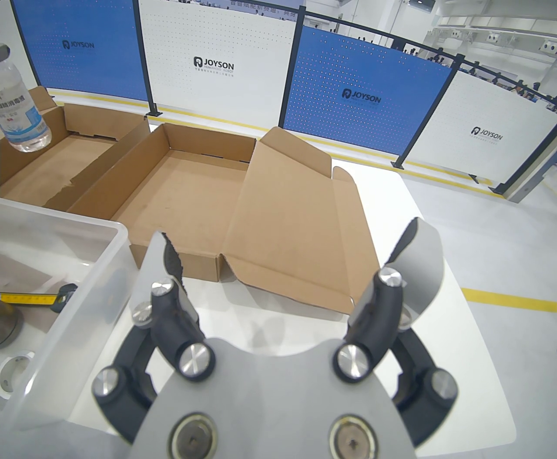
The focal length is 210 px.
Question: From where this photo was taken, how far away is the spot at (383,64)? Use a full sentence.
Answer: The camera sees the spot at (383,64) at a depth of 184 centimetres.

Question: What distance separates the spot at (432,191) from the camera? Use a full sentence.
Answer: The estimated depth of the spot at (432,191) from the camera is 210 centimetres.

Question: Distance between the spot at (180,69) and the spot at (432,191) please
Use a full sentence.
Answer: The actual distance between the spot at (180,69) and the spot at (432,191) is close to 290 centimetres.

Question: Could you estimate how far the spot at (323,99) is from the camera? Use a full sentence.
Answer: The camera sees the spot at (323,99) at a depth of 212 centimetres.

Question: depth of the spot at (190,60)
Use a full sentence.
Answer: In camera coordinates, the spot at (190,60) has a depth of 200 centimetres.

Question: The spot at (419,2) — depth? Use a full sentence.
Answer: The spot at (419,2) appears at a camera distance of 235 centimetres.

Question: is the camera less than 100 centimetres away from the spot at (168,116)
(Y/N)
Answer: N

